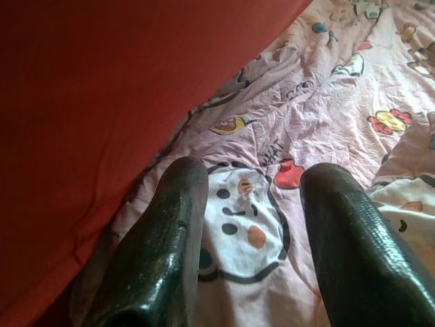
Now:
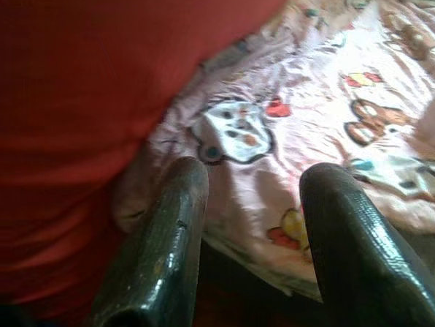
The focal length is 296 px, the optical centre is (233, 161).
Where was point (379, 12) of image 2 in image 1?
[395, 22]
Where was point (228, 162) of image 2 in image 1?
[227, 284]
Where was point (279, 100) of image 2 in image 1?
[291, 161]
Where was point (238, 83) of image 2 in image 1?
[236, 137]
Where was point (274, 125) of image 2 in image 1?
[287, 204]
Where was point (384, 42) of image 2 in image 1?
[408, 64]
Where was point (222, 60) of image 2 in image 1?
[214, 94]
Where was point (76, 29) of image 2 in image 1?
out of view
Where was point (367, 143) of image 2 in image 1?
hidden
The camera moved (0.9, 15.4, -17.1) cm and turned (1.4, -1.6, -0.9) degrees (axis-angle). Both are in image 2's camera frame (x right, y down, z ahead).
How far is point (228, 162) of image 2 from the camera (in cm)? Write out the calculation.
Same point in image 1: (227, 284)
Lens distortion: small
Without the rotation = (227, 284) rotated by (-1.4, 1.6, 0.9) degrees = (233, 292)
Shift in y = 292 - 162 = 130 px
Pixels from centre = 292 - 161 = 131 px
Depth = (focal length · move down - pixels from centre · move ahead) / shift = (296 · 15.4 - 131 · (-17.1)) / 130 = (4558.4 - (-2240.1)) / 130 = 6798.5 / 130 = 52.3 cm
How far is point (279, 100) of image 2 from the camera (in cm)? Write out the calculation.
Same point in image 1: (291, 161)
Lens distortion: small
Without the rotation = (291, 161) rotated by (-1.4, 1.6, 0.9) degrees = (300, 169)
Shift in y = 169 - 100 = 69 px
Pixels from centre = 169 - 161 = 8 px
Depth = (focal length · move down - pixels from centre · move ahead) / shift = (296 · 15.4 - 8 · (-17.1)) / 69 = (4558.4 - (-136.8)) / 69 = 4695.2 / 69 = 68.0 cm
